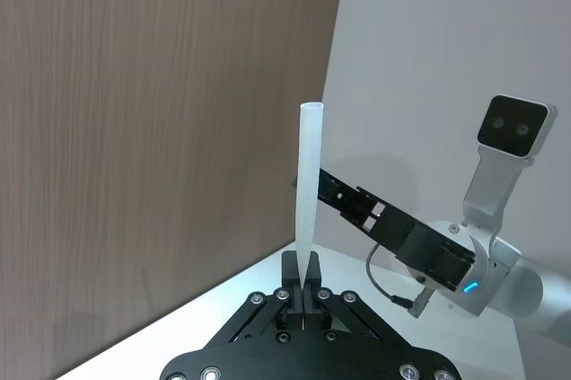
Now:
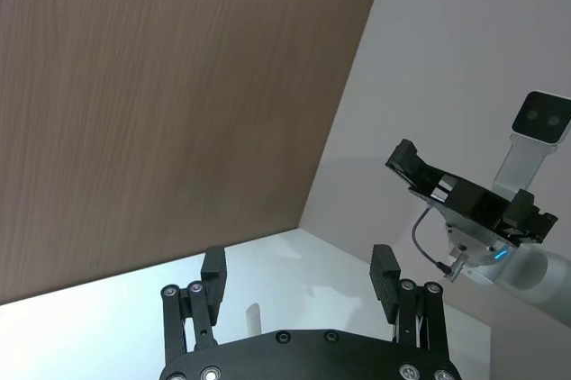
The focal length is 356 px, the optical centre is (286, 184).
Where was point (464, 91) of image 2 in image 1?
[450, 75]
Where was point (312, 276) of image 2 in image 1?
hidden
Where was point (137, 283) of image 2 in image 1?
[140, 348]
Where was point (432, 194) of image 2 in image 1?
moved
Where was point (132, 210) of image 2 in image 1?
[121, 272]
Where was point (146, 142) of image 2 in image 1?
[123, 198]
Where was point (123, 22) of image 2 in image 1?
[72, 74]
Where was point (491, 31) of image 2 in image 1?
[470, 9]
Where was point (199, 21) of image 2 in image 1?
[160, 53]
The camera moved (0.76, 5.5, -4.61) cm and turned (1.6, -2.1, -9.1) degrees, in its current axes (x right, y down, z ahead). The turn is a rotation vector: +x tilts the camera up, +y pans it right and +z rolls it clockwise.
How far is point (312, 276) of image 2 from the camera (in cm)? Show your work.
Match in image 1: hidden, so can't triangulate
Estimated depth ≈ 72.1 cm
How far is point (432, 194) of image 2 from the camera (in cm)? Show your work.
Match in image 1: it moved, so can't triangulate
Estimated depth ≈ 28.2 cm
